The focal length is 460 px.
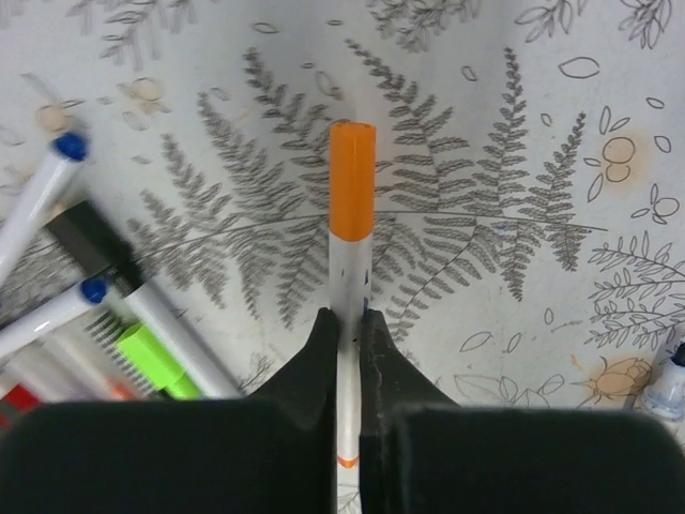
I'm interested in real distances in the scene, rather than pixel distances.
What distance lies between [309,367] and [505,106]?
0.091 meters

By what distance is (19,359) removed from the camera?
7.25 inches

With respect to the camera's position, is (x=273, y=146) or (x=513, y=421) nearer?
(x=513, y=421)

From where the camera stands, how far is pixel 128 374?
18.3 centimetres

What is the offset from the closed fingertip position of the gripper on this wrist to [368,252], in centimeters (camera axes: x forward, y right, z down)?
(-1.5, 0.4, -2.1)

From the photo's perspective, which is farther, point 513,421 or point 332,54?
point 332,54

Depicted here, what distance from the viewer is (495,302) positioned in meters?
0.156

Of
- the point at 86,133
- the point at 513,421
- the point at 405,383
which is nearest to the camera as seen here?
the point at 513,421

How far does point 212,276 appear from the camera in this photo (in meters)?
0.163

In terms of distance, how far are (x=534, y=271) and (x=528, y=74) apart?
0.200ft

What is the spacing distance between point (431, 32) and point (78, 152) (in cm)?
11.2

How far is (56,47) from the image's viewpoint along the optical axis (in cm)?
13.7

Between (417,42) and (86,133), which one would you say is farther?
(86,133)

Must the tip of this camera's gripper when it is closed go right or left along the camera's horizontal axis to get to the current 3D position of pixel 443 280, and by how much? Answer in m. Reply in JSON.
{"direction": "right", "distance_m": 0.030}

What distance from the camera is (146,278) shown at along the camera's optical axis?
0.166 m

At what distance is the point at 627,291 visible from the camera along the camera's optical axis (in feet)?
0.488

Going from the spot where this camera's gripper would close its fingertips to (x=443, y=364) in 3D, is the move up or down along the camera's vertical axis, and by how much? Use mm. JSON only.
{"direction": "down", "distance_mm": 19}

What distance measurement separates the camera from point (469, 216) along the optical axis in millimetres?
144

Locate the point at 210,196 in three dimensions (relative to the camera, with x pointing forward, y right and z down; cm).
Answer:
(15.1, -4.3, -2.0)

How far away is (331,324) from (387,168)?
5.1 centimetres

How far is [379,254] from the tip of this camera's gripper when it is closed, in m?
0.023

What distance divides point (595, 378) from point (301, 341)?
0.108 meters

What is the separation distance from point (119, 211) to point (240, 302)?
51 mm

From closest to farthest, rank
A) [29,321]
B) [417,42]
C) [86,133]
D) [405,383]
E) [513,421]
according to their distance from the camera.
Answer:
[513,421] < [405,383] < [417,42] < [86,133] < [29,321]

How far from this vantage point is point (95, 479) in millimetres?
31

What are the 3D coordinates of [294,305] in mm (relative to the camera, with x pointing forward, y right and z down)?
(165, -17, 17)

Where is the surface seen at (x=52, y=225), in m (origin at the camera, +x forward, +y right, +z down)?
(0.149, -0.092, -0.010)
